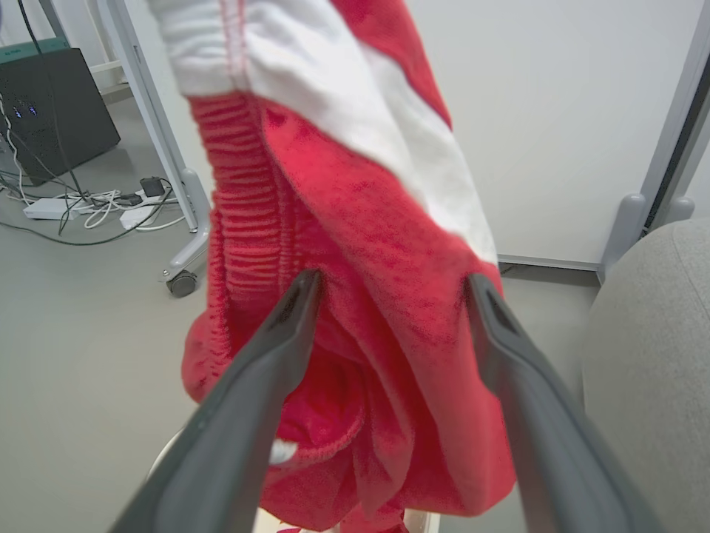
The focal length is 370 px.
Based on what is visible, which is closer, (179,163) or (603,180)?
(603,180)

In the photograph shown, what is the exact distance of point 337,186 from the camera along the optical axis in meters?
0.09

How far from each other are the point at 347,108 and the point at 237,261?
0.05m

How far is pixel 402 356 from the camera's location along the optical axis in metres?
0.12

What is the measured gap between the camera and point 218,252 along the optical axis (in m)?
0.11

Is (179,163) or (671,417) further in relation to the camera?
(179,163)

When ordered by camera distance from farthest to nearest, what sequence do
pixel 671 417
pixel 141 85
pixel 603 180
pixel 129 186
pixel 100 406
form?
1. pixel 129 186
2. pixel 141 85
3. pixel 100 406
4. pixel 603 180
5. pixel 671 417

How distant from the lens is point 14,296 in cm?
98.6

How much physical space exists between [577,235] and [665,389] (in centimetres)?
48.2

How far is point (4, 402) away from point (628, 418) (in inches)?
39.45

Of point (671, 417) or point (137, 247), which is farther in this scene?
point (137, 247)

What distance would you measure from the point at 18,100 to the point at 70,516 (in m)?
1.58

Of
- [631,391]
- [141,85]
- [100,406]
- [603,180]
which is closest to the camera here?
[631,391]

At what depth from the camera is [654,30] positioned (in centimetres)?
44.3

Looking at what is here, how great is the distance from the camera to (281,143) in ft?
0.28

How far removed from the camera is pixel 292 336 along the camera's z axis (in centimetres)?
8.3

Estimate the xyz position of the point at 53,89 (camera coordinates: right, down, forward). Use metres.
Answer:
(-1.286, -0.754, 1.613)

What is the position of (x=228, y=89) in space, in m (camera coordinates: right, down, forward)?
(-0.029, -0.040, 0.085)

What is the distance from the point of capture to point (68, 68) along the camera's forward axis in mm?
1702

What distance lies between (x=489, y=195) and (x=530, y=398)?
26.53 inches

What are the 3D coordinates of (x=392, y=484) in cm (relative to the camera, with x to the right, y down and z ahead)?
(1.4, 8.2, 13.4)

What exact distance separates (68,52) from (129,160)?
0.51 m

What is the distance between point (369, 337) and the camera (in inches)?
4.38
